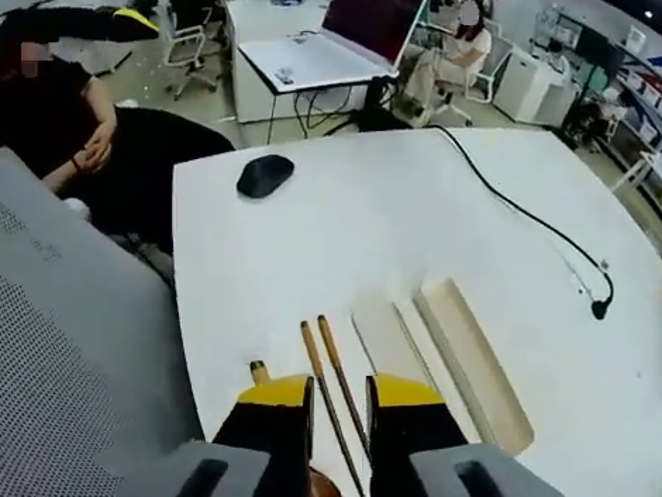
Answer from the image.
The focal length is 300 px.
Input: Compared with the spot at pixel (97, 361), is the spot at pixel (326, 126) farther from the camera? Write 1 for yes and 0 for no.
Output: 1
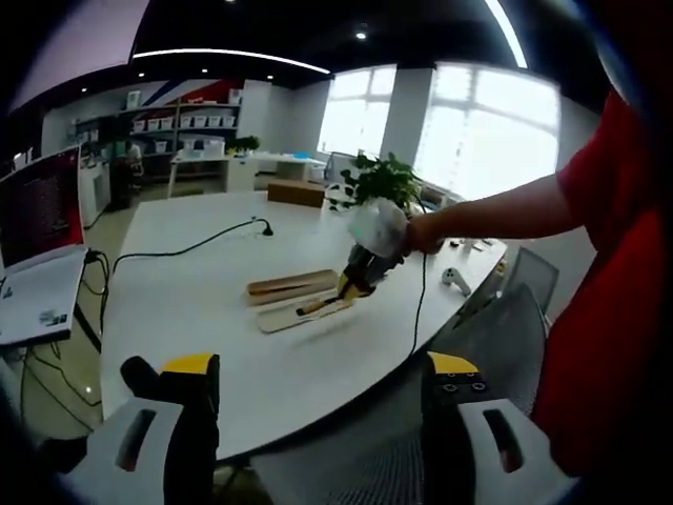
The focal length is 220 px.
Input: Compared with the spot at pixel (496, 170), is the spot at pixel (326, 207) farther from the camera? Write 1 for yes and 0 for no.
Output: 0
